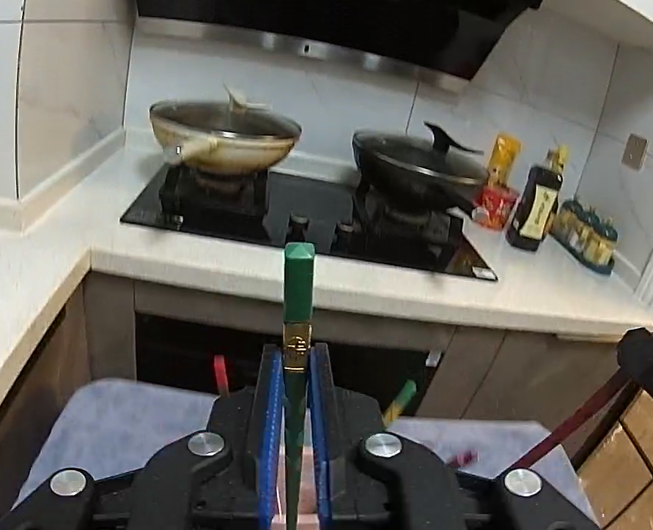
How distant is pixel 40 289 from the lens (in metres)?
0.54

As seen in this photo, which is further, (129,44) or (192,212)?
(129,44)

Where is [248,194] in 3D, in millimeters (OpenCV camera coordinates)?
(-168, -153, 962)

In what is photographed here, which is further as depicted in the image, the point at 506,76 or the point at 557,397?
the point at 506,76

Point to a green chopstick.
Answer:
(299, 290)

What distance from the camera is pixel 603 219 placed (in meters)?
1.12

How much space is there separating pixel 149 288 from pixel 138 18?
2.381 ft

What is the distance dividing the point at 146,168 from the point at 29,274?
1.737 ft

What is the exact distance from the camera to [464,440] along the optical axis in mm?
566

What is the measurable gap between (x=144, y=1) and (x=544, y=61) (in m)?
1.13

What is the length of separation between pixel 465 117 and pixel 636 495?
143.7cm

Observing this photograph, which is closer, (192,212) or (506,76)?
(192,212)

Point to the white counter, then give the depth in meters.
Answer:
(2, 290), 0.505 meters

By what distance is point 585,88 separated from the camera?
119.0cm

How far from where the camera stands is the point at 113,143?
1.04 meters

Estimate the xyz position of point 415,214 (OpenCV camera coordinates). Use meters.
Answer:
(0.204, -0.115, 1.015)

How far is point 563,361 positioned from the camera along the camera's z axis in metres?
0.91

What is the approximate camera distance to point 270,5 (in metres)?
0.92

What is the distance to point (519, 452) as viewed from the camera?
1.825 ft
